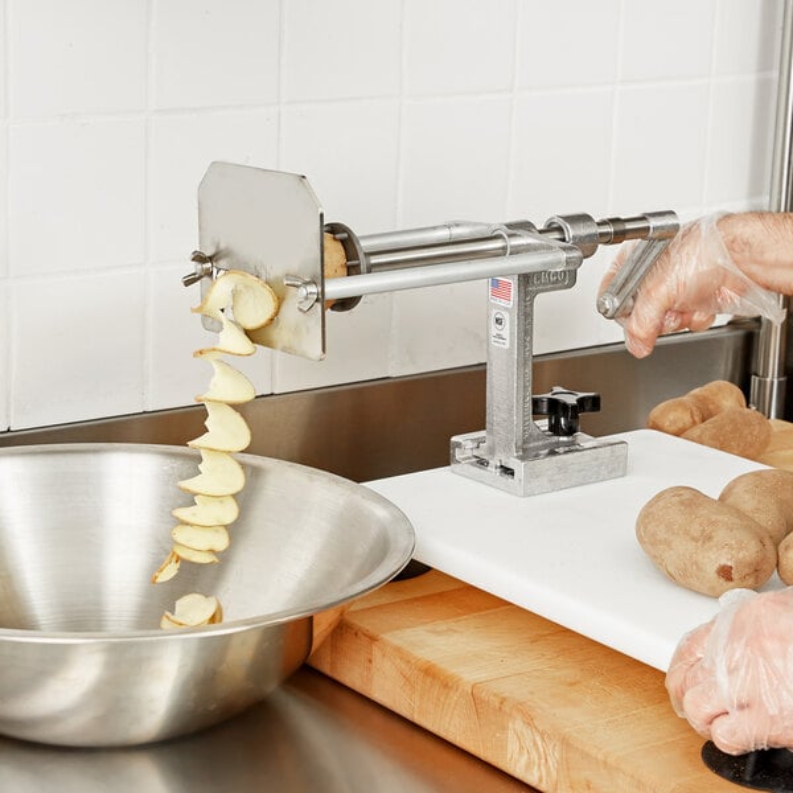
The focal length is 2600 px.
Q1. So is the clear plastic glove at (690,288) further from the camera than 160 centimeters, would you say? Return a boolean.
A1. True

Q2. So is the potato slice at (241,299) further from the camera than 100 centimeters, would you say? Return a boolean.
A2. True

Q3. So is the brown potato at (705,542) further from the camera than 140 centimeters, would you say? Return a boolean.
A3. True

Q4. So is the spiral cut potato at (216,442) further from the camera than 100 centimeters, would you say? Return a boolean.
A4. True

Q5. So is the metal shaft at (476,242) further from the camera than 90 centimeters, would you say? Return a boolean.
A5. True

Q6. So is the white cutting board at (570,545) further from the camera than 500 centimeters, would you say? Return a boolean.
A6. False

